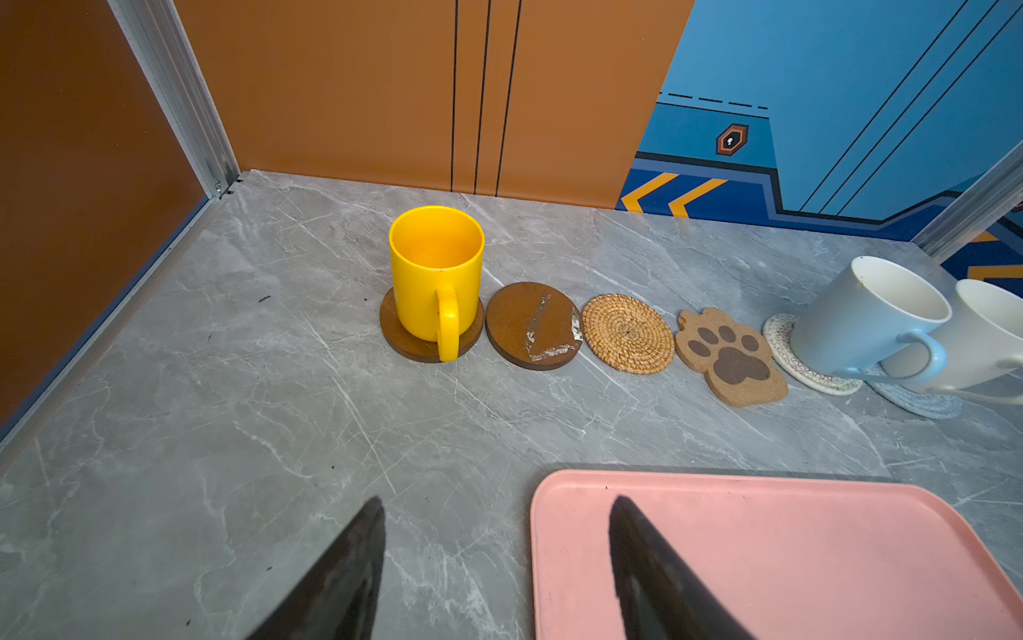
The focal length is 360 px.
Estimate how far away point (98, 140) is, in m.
0.377
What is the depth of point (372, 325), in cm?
37.5
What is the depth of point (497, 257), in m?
0.469
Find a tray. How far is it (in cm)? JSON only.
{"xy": [822, 558], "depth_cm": 28.5}
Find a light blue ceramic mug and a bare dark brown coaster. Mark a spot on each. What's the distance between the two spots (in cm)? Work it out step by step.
Light blue ceramic mug: at (879, 310), depth ≈ 32.9 cm
Bare dark brown coaster: at (534, 334), depth ≈ 37.9 cm
Gap in the image plane ≈ 31.2 cm
Depth gap = 37.9 − 32.9 = 5.0 cm
Distance = √(gap in the image plane² + depth gap²) = √(31.2² + 5.0²) = 31.6 cm
